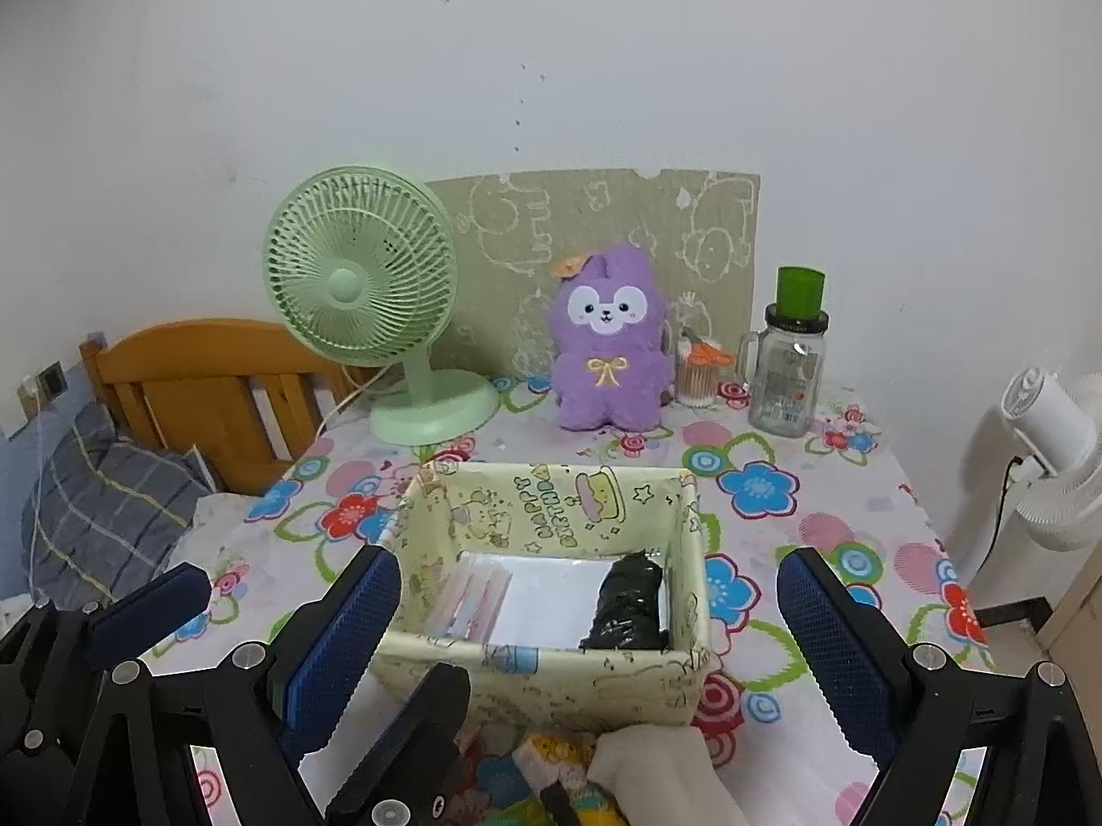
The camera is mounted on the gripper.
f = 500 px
Measured across, the purple plush bunny comes to 125 millimeters.
The camera is separated from the white cloth seen at <673, 800> by 188 millimeters.
